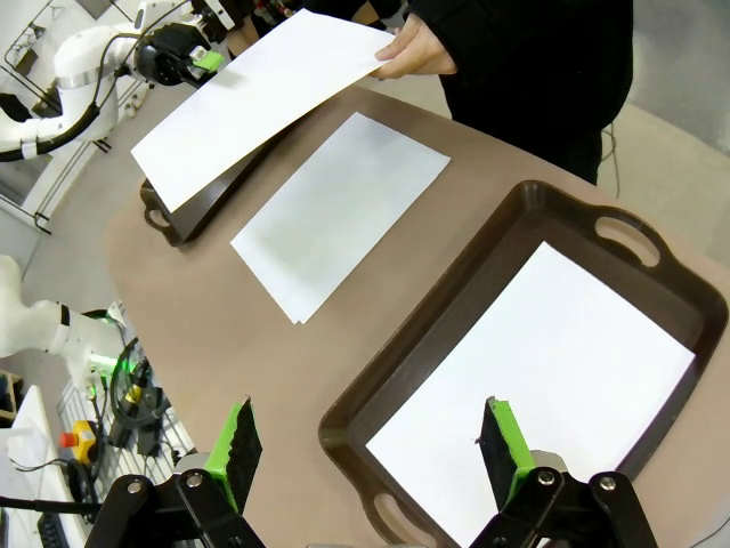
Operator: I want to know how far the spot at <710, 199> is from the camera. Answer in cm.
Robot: 110.6cm
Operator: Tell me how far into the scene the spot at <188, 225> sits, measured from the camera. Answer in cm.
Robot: 70.8cm
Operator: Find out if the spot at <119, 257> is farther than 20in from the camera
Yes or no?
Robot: Yes
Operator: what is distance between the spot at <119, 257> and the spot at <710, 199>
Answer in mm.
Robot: 1849mm
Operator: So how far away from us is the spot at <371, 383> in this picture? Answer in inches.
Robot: 17.4in
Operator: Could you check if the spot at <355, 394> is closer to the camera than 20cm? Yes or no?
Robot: No
